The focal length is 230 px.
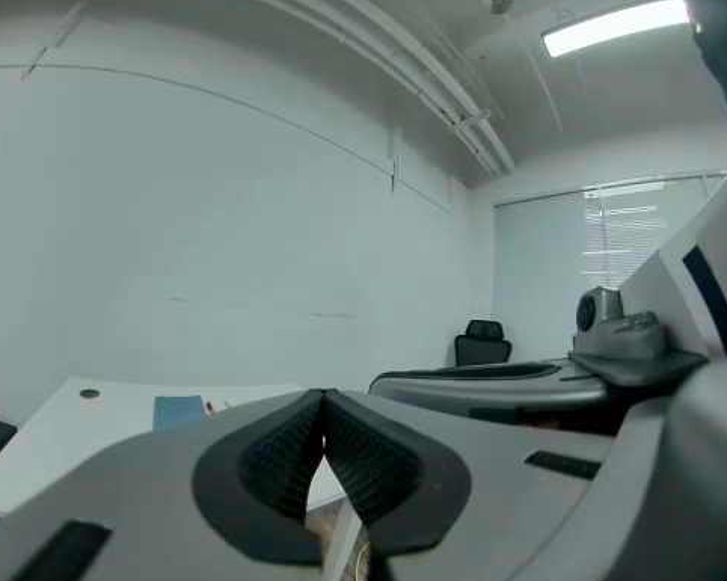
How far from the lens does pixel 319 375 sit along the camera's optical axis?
126.2 centimetres

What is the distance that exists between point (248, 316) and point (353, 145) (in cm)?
127.4

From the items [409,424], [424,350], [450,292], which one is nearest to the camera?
[409,424]

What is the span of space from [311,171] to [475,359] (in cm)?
204.6

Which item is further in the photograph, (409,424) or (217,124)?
(217,124)

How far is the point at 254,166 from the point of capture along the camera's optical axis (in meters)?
0.961

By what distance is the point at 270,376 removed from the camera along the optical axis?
1068 millimetres

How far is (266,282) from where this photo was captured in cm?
104.6

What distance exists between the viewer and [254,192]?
973 millimetres

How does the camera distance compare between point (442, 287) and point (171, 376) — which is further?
point (442, 287)

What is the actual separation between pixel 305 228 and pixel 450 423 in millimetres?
1212

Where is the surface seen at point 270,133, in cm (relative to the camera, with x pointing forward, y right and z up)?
(99.8, -47.2, 85.2)

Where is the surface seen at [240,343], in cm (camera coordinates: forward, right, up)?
(96.8, -57.4, -26.0)

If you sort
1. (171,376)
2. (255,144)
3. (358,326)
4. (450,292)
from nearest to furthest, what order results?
(171,376), (255,144), (358,326), (450,292)

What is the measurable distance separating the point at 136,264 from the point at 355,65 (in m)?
2.096

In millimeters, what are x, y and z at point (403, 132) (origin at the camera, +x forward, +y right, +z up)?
(1738, 391, 1355)

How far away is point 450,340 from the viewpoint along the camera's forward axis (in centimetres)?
223.1

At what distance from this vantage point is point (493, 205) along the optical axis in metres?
2.310

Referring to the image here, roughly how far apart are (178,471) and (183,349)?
1.071 m

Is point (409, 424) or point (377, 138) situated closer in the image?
point (409, 424)

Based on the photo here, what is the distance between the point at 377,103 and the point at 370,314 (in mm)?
1674

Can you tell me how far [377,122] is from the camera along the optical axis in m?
1.533

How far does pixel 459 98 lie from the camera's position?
1.353 meters
